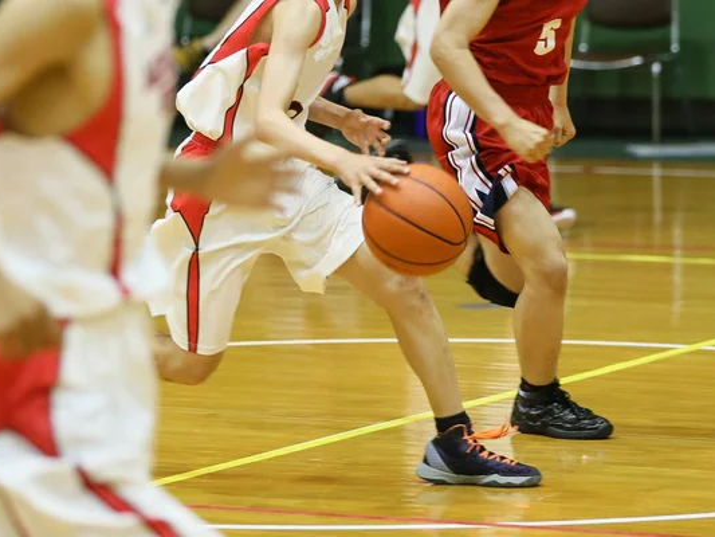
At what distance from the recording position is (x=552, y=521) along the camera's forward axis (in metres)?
7.12

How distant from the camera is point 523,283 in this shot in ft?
29.8

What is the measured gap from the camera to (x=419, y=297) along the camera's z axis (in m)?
7.74

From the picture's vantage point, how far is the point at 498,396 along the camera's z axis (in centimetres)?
970

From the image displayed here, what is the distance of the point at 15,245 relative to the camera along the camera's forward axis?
4109mm

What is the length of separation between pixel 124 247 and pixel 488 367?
639cm

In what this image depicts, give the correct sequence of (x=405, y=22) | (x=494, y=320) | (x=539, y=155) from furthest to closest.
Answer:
1. (x=405, y=22)
2. (x=494, y=320)
3. (x=539, y=155)

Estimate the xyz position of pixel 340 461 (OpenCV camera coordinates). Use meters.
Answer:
(-0.05, 0.55, 8.24)

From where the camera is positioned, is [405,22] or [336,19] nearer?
[336,19]

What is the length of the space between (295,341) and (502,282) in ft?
7.73

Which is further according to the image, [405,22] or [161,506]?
[405,22]

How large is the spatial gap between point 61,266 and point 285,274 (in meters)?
10.5

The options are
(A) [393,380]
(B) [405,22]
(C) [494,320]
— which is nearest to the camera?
(A) [393,380]

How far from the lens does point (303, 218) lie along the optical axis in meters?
7.95

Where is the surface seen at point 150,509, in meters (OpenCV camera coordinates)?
(-0.30, 0.35, 4.14)

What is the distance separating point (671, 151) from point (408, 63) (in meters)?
6.43

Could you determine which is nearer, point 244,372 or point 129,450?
point 129,450

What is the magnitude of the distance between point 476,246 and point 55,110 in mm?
6130

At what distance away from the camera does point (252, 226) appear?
311 inches

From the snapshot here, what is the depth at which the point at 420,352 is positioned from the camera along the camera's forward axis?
7.74m

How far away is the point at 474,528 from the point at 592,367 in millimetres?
3613

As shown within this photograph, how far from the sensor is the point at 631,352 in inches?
432

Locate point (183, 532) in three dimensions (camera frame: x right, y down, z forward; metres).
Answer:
(-0.25, 0.38, 4.16)
